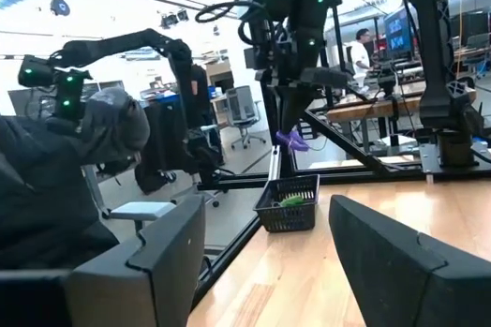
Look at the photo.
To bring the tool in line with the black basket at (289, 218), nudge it right.
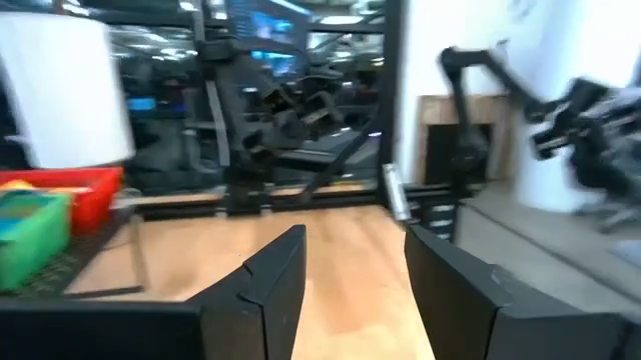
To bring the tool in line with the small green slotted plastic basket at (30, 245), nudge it left.
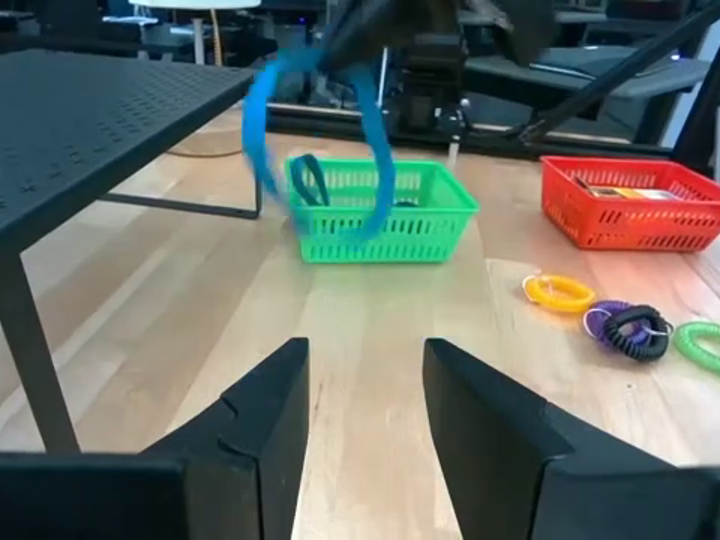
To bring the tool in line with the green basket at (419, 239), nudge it right.
